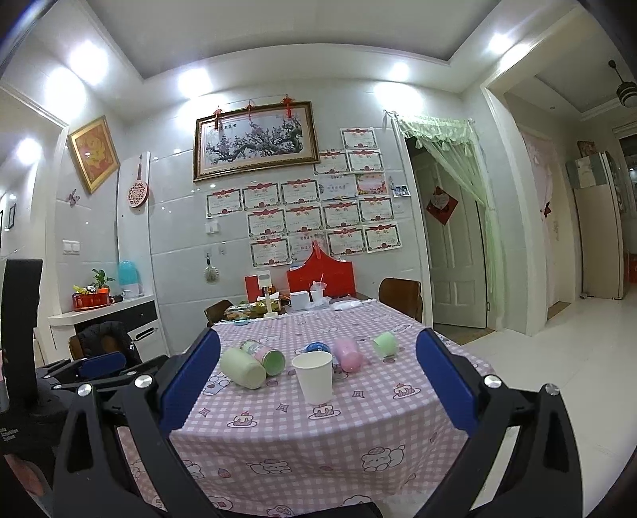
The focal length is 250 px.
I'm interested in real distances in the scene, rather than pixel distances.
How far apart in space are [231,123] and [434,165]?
208.3cm

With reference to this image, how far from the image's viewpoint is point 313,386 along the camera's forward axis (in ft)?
1.296

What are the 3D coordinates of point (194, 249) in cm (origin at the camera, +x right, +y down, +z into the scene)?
(-89.9, -7.6, 164.6)

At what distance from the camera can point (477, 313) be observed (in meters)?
2.140

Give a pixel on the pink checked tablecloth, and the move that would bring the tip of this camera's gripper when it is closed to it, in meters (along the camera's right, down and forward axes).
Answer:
(318, 430), offset (0.001, 0.230, 0.191)

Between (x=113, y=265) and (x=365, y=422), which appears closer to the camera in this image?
(x=365, y=422)

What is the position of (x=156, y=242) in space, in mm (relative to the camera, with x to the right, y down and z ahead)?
(-1248, -136, 1614)

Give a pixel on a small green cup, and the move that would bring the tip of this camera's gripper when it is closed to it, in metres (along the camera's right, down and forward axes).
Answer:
(385, 343), offset (0.160, 0.160, 0.414)

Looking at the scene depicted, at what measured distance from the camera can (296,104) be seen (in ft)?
5.589

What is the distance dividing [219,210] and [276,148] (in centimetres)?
62.4

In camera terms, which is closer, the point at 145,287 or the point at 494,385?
the point at 494,385

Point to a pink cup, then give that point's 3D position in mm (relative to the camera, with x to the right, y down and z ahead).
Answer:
(348, 354), at (67, 205, 505)

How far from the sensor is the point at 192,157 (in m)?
1.640

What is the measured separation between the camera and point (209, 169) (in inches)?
64.62

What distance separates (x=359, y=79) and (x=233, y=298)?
2145 mm

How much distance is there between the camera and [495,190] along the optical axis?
1.848 m

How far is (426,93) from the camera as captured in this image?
6.087 feet

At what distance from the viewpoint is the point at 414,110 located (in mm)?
1832

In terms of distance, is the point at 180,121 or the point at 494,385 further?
the point at 180,121

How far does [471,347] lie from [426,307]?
62.2cm
